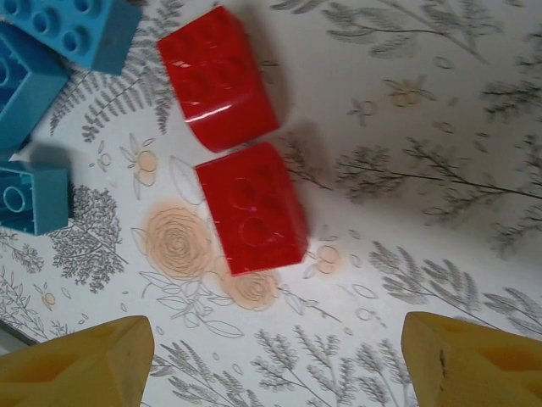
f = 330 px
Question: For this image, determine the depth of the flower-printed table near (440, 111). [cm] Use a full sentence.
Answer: Relative to the camera, the flower-printed table near (440, 111) sits at a depth of 12.5 cm.

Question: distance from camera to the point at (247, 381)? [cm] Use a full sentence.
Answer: The range from the camera to the point at (247, 381) is 17.5 cm.

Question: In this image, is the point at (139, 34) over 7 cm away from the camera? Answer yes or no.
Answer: yes

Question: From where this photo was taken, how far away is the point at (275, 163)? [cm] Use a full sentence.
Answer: Seen from the camera, the point at (275, 163) lies at a depth of 12.6 cm.

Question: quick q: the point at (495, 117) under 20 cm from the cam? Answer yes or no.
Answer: yes

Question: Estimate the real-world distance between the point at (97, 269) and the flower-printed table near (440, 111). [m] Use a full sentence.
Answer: The real-world distance between the point at (97, 269) and the flower-printed table near (440, 111) is approximately 0.188 m.

